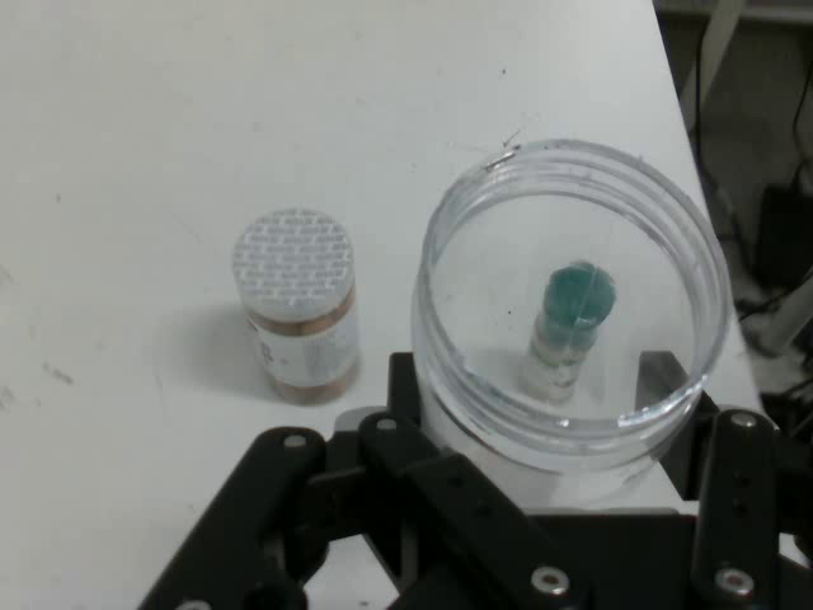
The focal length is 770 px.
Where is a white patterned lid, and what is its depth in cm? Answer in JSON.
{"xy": [292, 257], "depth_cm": 40.2}
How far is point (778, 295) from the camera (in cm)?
115.4
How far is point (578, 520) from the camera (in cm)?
11.9
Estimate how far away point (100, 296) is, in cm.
52.2
